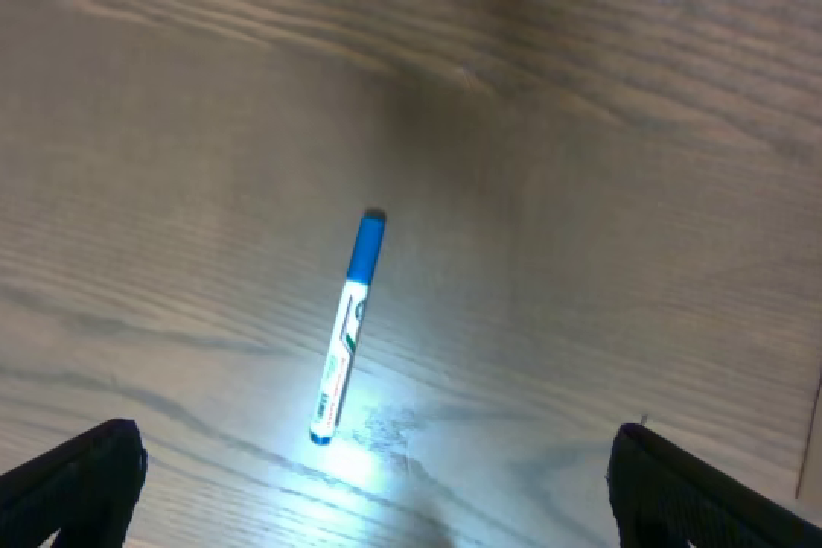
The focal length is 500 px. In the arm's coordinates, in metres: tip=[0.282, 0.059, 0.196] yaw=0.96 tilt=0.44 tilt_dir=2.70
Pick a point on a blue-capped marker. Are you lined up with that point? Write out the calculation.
Blue-capped marker: at (350, 314)
Spot straight below the gripper: (394, 322)
Error right in the image ~ -0.025 m
Error up in the image ~ 0.006 m
Image right, in the arm's axes = (cos(yaw), sin(yaw)) = (cos(0.96), sin(0.96)) = (0.574, 0.819)
Image up, in the arm's axes = (-sin(yaw), cos(yaw)) = (-0.819, 0.574)
Move = error right * image right + error up * image up = -0.025 * (0.574, 0.819) + 0.006 * (-0.819, 0.574) = (-0.019, -0.017) m
New position = tip + move = (0.282, 0.059) + (-0.019, -0.017) = (0.263, 0.042) m
Length of the move = sqrt((-0.019)**2 + (-0.017)**2) = 0.025 m
Lined up (within 0.02 m)? 0.025 >= 0.02, so no
